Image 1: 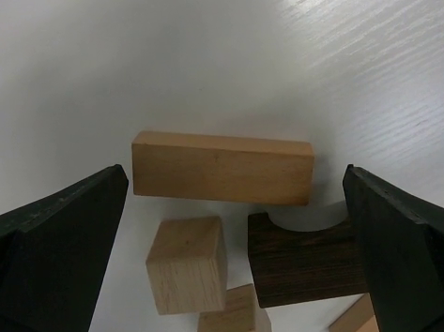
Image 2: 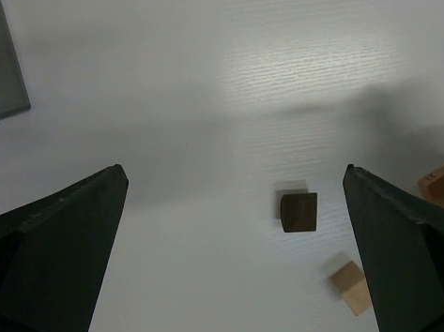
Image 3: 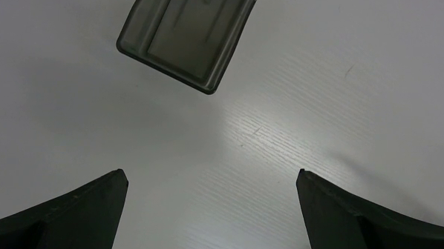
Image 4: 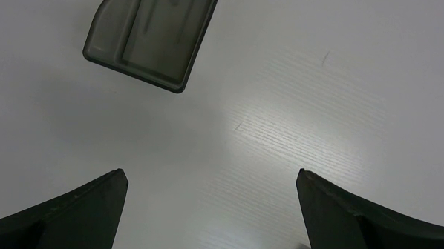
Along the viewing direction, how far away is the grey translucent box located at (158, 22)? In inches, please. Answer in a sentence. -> Looking through the camera, the grey translucent box located at (158, 22) is about 11 inches away.
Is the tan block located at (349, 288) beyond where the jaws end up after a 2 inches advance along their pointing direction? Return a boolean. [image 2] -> false
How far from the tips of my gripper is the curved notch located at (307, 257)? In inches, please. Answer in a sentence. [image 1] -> Distance from the claw tips to the curved notch located at (307, 257) is estimated at 2 inches.
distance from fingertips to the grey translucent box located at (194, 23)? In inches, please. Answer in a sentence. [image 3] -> The Euclidean distance from the gripper fingertips to the grey translucent box located at (194, 23) is 7 inches.
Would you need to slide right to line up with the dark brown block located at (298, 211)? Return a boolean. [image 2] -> true
